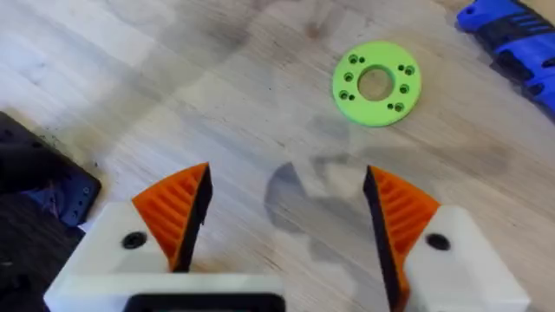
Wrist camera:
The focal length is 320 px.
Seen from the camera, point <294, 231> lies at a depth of 37 cm.
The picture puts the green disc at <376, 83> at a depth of 35 cm.
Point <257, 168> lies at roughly 38 cm from the camera.
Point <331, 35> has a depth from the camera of 36 cm.
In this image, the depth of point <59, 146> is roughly 43 cm.
